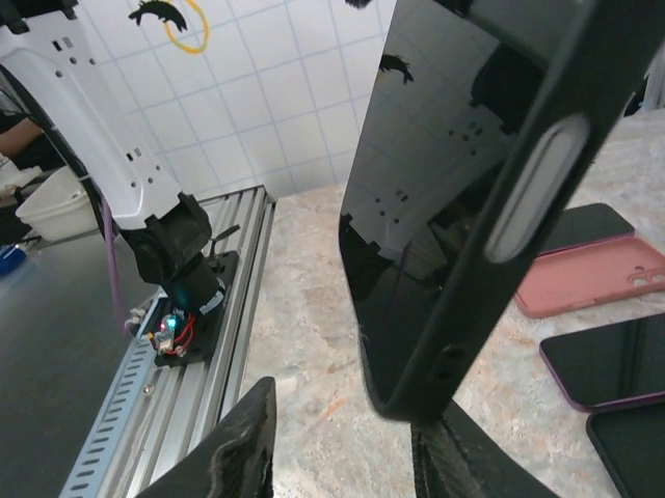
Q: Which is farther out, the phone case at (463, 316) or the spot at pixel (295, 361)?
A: The spot at pixel (295, 361).
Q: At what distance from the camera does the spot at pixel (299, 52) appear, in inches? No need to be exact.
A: 26in.
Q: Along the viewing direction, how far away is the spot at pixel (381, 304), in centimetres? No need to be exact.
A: 9cm.
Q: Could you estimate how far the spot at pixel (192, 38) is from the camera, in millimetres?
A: 631mm.
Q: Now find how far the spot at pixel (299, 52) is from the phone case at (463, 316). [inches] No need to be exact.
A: 27in.
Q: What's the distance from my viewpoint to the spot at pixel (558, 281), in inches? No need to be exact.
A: 16in.
